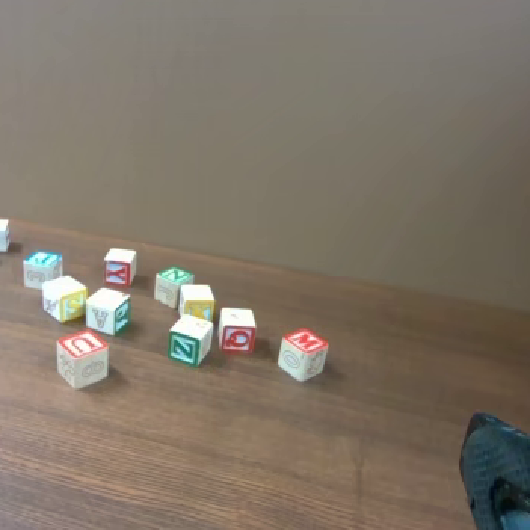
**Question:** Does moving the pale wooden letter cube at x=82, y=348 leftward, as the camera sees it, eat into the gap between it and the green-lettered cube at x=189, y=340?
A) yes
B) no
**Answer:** B

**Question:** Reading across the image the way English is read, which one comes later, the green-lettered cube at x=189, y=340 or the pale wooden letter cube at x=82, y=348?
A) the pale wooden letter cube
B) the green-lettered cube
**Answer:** B

